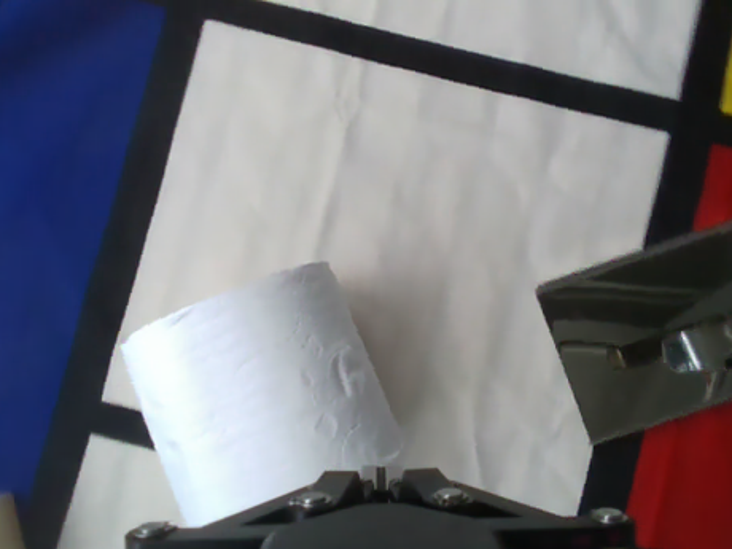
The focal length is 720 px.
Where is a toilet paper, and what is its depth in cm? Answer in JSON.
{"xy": [268, 414], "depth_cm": 32.9}
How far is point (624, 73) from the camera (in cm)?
44.6
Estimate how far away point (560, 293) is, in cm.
43.5
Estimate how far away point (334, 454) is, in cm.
33.4
